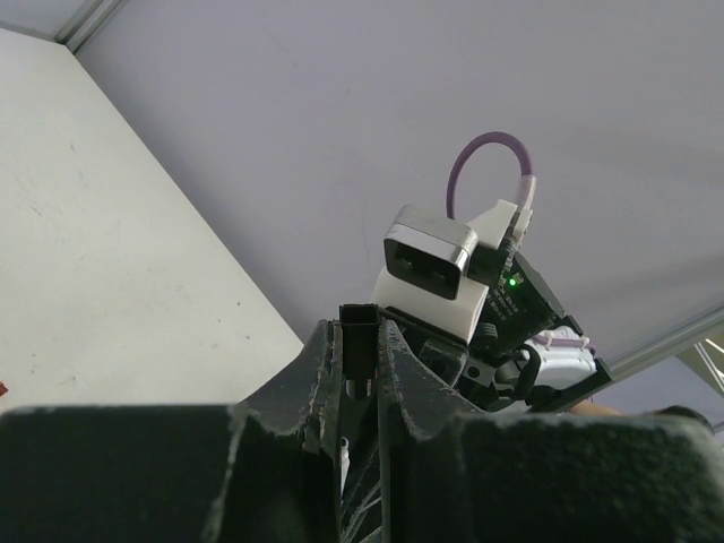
| front-most of the spot at pixel column 65, row 184, the spot at pixel column 670, row 335 | the spot at pixel column 65, row 184 |
| far object the spot at pixel column 60, row 454 vs the spot at pixel column 109, row 313 | the spot at pixel column 109, row 313 |
| spatial distance the spot at pixel column 638, row 358 to the spot at pixel column 109, row 313 | 30.7 in |
| the spot at pixel column 670, row 335 distance from the spot at pixel column 60, row 454 | 33.6 in |
| depth at the spot at pixel column 597, row 93 | 25.0 in |
| line length the spot at pixel column 65, row 184 to the spot at pixel column 597, row 93 | 28.8 in |
| the spot at pixel column 638, row 358 z distance from camera | 28.6 in |
